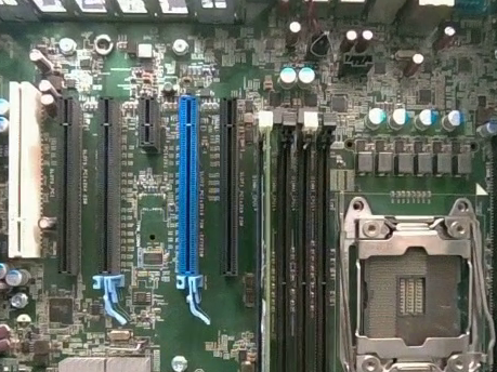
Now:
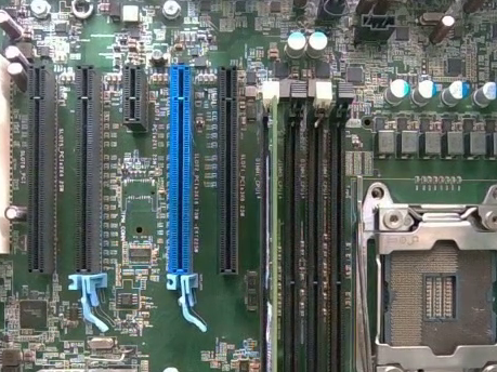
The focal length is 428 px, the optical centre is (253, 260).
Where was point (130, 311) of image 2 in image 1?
[144, 308]
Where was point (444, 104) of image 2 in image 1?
[416, 128]
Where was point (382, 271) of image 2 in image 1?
[362, 274]
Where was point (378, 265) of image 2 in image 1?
[358, 268]
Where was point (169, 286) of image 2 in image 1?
[178, 285]
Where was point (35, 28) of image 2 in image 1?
[62, 63]
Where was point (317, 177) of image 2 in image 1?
[306, 192]
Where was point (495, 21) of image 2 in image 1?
[460, 57]
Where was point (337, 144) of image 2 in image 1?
[323, 164]
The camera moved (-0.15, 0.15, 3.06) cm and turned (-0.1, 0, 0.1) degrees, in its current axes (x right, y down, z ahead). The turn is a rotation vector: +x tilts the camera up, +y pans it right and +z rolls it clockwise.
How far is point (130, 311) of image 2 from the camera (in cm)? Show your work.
In image 1: (144, 308)
Lens distortion: small
Corrected for the turn = (144, 308) rotated by (0.1, 0, -0.1) degrees = (144, 307)
Shift in x = 144 − 130 = 14 px
Pixels from centre = 144 − 253 = -109 px
Depth = (focal length × move right − pixels from centre × move ahead) / shift = (428 × (-0.15) − (-109) × 3.06) / 14 = (-64.2 − (-333.54)) / 14 = 269.34 / 14 = 19.2 cm
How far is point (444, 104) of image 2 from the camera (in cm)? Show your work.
In image 1: (416, 128)
Lens distortion: small
Corrected for the turn = (416, 128) rotated by (0.1, 0, -0.1) degrees = (416, 127)
Shift in x = 416 − 444 = -28 px
Pixels from centre = 416 − 253 = 163 px
Depth = (focal length × move right − pixels from centre × move ahead) / shift = (428 × (-0.15) − 163 × 3.06) / (-28) = (-64.2 − 498.78) / (-28) = -562.98 / (-28) = 20.1 cm
